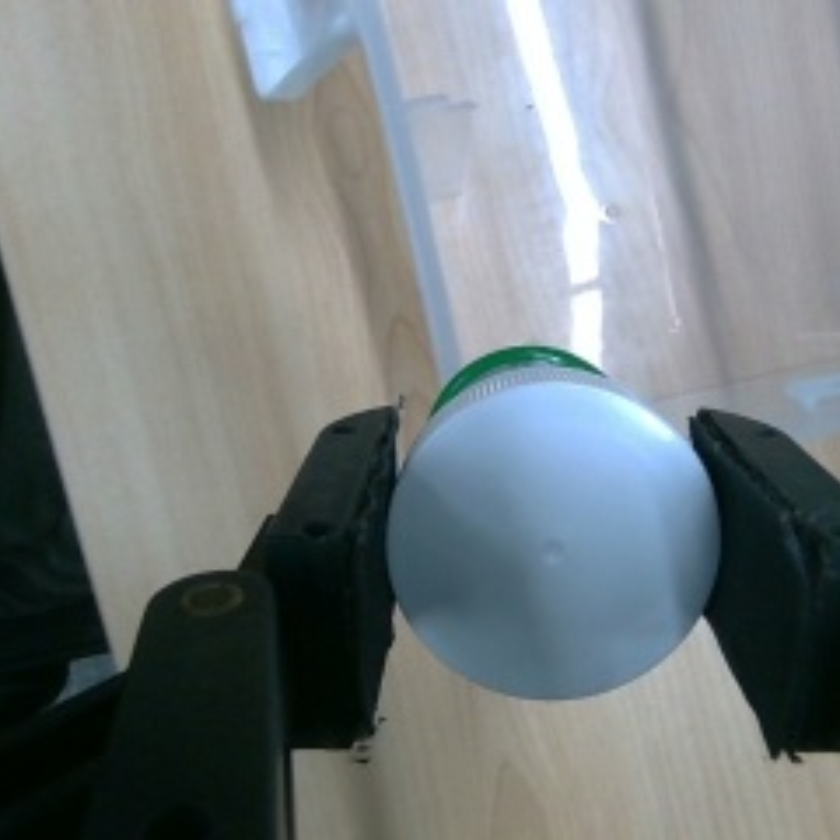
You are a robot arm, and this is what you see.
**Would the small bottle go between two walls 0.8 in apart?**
No.

